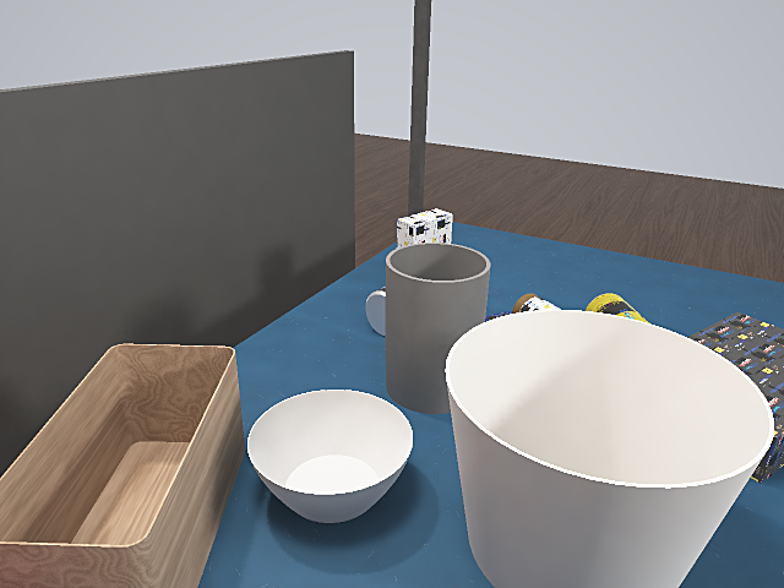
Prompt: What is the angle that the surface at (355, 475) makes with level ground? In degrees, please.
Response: 0

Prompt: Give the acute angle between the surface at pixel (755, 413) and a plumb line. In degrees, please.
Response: 10

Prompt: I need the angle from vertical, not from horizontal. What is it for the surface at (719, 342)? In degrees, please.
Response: 90

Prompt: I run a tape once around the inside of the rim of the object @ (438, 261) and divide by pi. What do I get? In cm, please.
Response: 12

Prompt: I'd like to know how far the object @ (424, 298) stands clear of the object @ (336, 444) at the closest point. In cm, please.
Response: 8

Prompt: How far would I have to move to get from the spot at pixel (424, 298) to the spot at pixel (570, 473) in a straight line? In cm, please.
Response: 32

